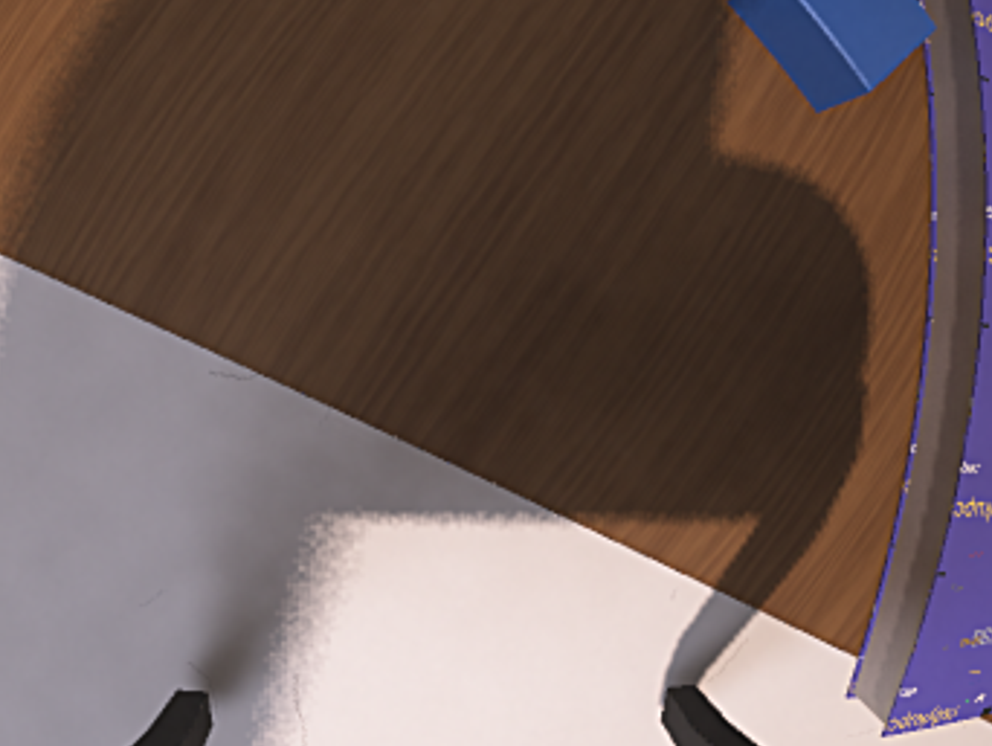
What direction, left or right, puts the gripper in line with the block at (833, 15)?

Right.

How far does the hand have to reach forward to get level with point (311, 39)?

0.007 m.

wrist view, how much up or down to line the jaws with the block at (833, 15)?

0.156 m up.

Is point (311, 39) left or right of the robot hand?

Left.

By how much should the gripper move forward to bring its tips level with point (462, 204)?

0.006 m.

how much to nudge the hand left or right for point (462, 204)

0.003 m to the right.

